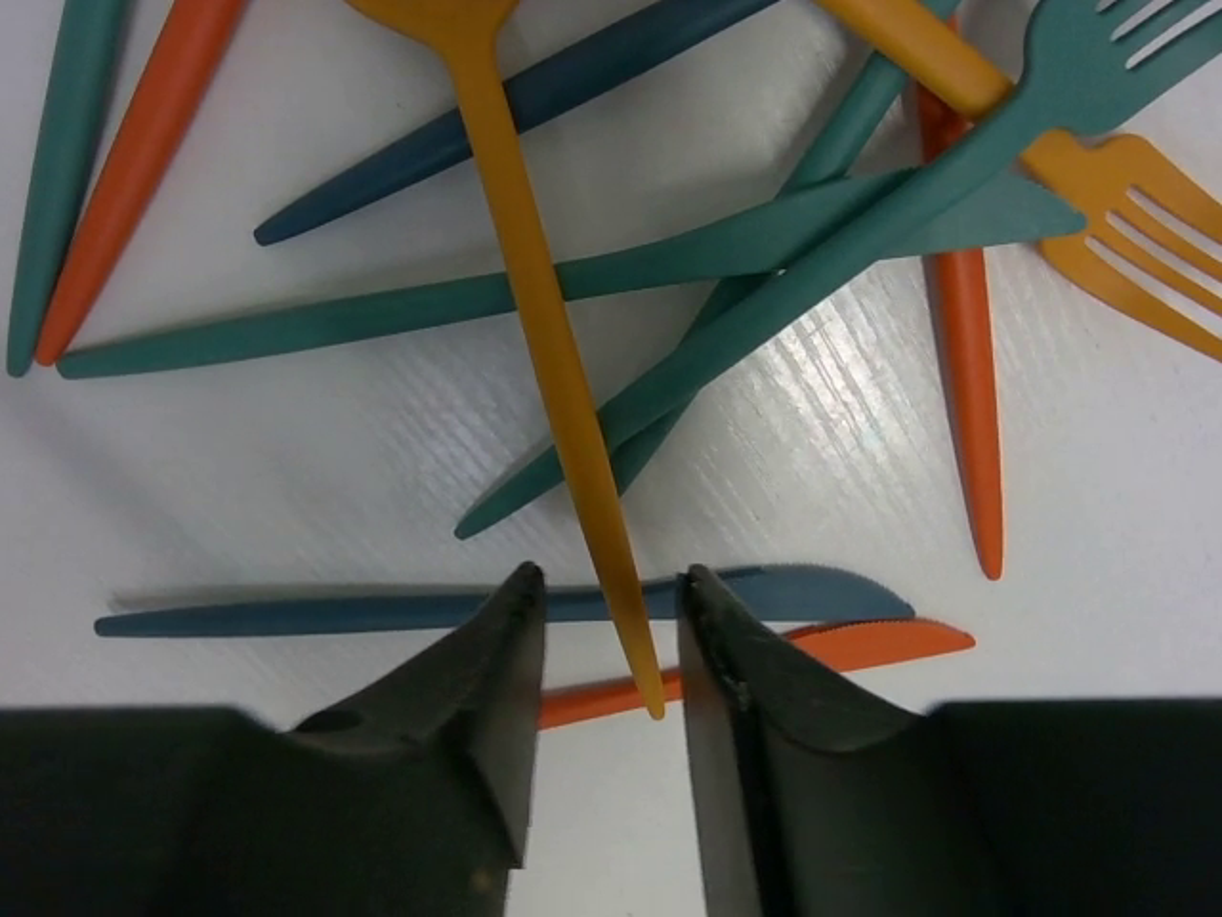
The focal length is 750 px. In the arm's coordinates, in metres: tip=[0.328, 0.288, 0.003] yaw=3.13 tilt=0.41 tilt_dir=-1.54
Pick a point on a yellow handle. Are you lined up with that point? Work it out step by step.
Yellow handle: pixel (478, 81)
Where the gripper would land: (610, 581)
Gap right in the picture ≈ -0.019 m
Gap up in the picture ≈ 0.089 m
Picture right, in the arm's axes = (cos(yaw), sin(yaw)) = (cos(3.13), sin(3.13)) = (-1.000, 0.012)
Picture up, in the arm's axes = (-sin(yaw), cos(yaw)) = (-0.012, -1.000)
Move = gap right × picture right + gap up × picture up = -0.019 × (-1.000, 0.012) + 0.089 × (-0.012, -1.000) = (0.018, -0.089) m
Goal = tip + move = (0.328, 0.288) + (0.018, -0.089) = (0.346, 0.199) m
Distance to move = √(0.018² + (-0.089)²) = 0.091 m
Lined up (within 0.02 m)? 0.091 ≥ 0.02, so no
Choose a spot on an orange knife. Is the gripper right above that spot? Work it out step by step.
Orange knife: pixel (863, 644)
Where the gripper would land: (610, 581)
Gap right in the picture ≈ 0.059 m
Gap up in the picture ≈ -0.028 m
Picture right, in the arm's axes = (cos(yaw), sin(yaw)) = (cos(3.13), sin(3.13)) = (-1.000, 0.012)
Picture up, in the arm's axes = (-sin(yaw), cos(yaw)) = (-0.012, -1.000)
Move = gap right × picture right + gap up × picture up = 0.059 × (-1.000, 0.012) + (-0.028) × (-0.012, -1.000) = (-0.059, 0.029) m
Goal = tip + move = (0.328, 0.288) + (-0.059, 0.029) = (0.269, 0.317) m
Distance to move = √((-0.059)² + 0.029²) = 0.066 m
Lined up (within 0.02 m)? 0.066 ≥ 0.02, so no
